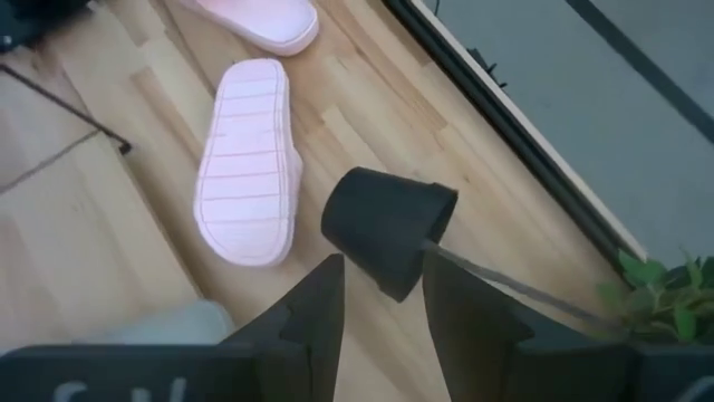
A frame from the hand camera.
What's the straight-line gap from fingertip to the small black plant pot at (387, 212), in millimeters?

204

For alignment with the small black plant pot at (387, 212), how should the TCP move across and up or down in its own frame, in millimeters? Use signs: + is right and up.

(18, -61)

